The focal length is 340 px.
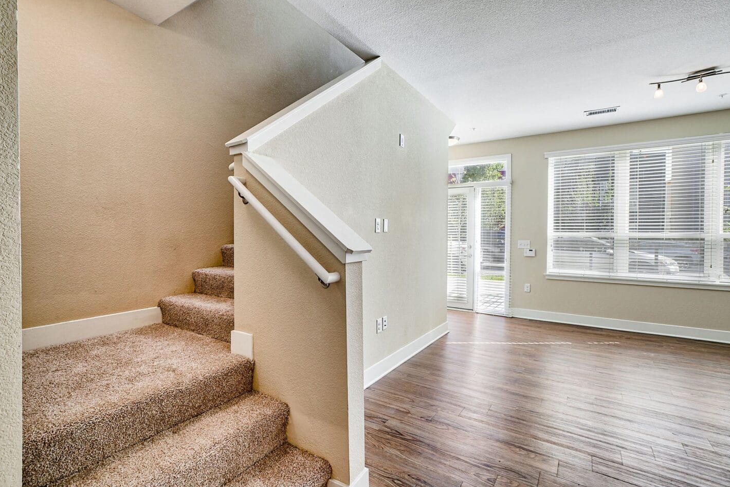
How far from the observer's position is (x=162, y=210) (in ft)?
7.69

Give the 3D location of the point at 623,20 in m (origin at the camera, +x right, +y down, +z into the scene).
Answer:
(1.70, -1.47, 2.24)

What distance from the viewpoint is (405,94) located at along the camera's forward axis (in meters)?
3.18

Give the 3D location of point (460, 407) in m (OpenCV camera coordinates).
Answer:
(0.68, 1.16, 2.43)

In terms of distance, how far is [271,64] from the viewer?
316 centimetres

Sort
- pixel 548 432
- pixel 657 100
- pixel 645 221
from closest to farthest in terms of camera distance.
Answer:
1. pixel 548 432
2. pixel 657 100
3. pixel 645 221

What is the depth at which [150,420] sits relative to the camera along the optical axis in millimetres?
1354

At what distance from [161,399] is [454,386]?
2119mm

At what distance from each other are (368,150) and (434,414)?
1.97 metres

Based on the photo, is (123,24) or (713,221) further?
(713,221)

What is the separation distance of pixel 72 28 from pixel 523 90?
11.6ft

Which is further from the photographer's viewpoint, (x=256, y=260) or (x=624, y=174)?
(x=624, y=174)

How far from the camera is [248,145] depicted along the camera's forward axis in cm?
174

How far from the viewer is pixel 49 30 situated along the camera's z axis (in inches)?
72.9

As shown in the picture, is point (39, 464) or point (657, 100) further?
point (657, 100)

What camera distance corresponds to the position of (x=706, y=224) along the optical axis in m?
3.96

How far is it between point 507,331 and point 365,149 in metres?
3.08

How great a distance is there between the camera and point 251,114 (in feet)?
9.83

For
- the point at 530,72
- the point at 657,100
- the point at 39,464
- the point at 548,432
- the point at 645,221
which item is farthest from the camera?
the point at 645,221

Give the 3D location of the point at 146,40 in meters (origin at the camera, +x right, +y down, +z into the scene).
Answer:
(-1.42, -1.32, 2.23)

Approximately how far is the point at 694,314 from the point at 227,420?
5.12m

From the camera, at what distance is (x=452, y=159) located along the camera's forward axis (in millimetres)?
5570

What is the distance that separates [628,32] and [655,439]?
8.73 ft
